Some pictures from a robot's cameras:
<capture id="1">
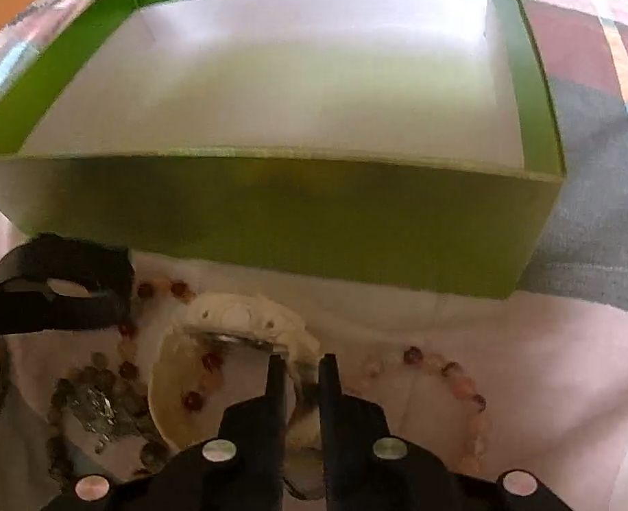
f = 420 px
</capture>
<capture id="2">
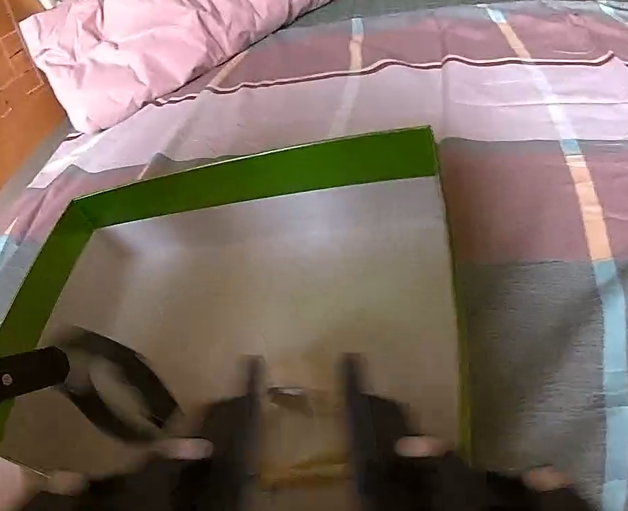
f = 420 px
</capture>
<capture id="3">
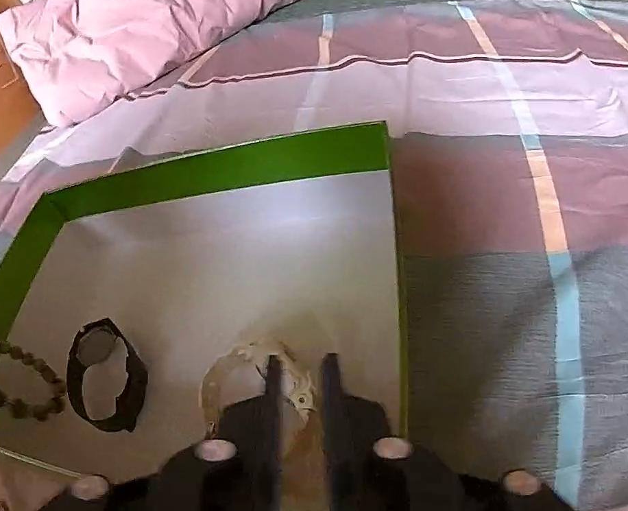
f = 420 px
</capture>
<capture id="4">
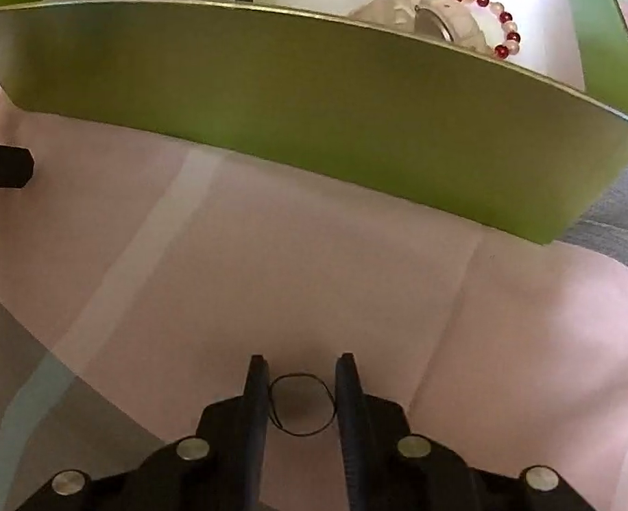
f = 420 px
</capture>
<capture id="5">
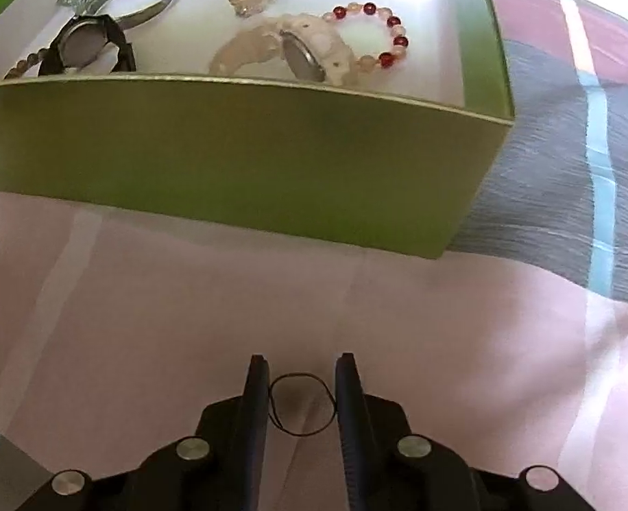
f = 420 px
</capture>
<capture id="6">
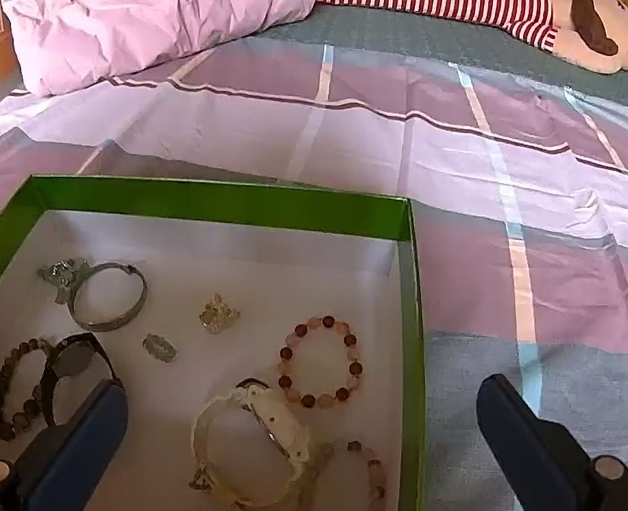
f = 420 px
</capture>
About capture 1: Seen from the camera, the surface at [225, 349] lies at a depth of 16.2 cm.
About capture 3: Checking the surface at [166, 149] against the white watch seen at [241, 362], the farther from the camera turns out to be the surface at [166, 149].
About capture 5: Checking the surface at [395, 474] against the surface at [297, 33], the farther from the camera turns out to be the surface at [297, 33].
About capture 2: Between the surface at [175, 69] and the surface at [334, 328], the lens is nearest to the surface at [334, 328].
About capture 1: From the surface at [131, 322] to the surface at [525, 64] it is 20.3 cm.
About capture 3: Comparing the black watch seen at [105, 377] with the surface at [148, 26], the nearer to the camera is the black watch seen at [105, 377].
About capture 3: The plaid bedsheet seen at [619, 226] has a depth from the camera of 22.6 cm.
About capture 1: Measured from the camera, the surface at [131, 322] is 18.0 cm away.
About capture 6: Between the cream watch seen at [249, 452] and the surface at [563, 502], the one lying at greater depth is the cream watch seen at [249, 452].
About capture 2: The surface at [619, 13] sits 41.3 cm from the camera.
